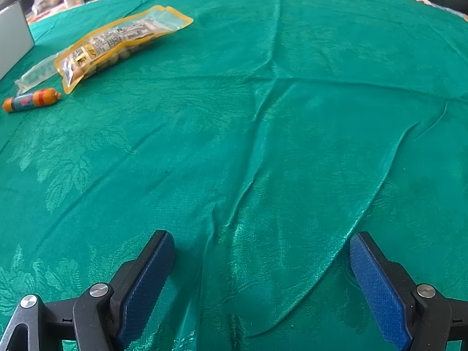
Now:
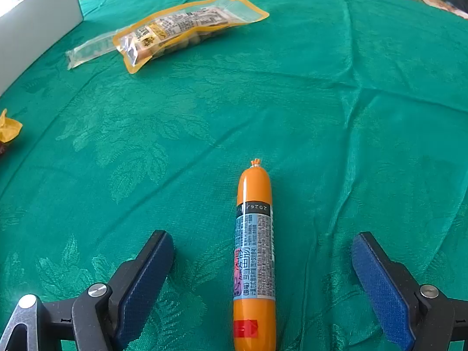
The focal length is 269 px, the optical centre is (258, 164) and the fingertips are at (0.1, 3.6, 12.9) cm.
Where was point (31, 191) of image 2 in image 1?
out of view
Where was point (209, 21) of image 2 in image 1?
[136, 34]
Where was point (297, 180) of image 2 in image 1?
[200, 176]
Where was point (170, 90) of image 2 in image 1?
[99, 105]
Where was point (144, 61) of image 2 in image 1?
[77, 81]
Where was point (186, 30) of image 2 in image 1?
[114, 46]
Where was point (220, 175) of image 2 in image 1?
[132, 179]
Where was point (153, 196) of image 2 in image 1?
[78, 203]
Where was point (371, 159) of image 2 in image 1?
[278, 147]
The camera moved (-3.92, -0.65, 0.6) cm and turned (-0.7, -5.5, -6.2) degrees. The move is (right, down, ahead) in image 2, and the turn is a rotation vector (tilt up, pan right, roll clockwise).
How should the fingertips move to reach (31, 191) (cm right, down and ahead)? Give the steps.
Same point in image 1: out of view, so can't triangulate
Depth ≈ 13.7 cm
Right of the camera ≈ -15.8 cm
Down from the camera ≈ 1.9 cm
Offset = (right, down, depth) − fingertips = (-15.8, 1.9, 13.7) − (0.1, 3.6, 12.9) = (-15.9, -1.7, 0.8) cm
Between the fingers? no
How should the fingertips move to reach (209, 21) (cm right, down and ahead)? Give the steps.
Same point in image 1: (136, 34)
Lens distortion: too large to triangulate
Depth ≈ 23.4 cm
Right of the camera ≈ -4.8 cm
Down from the camera ≈ -14.0 cm
Offset = (right, down, depth) − fingertips = (-4.8, -14.0, 23.4) − (0.1, 3.6, 12.9) = (-4.9, -17.6, 10.5) cm
Between the fingers? no
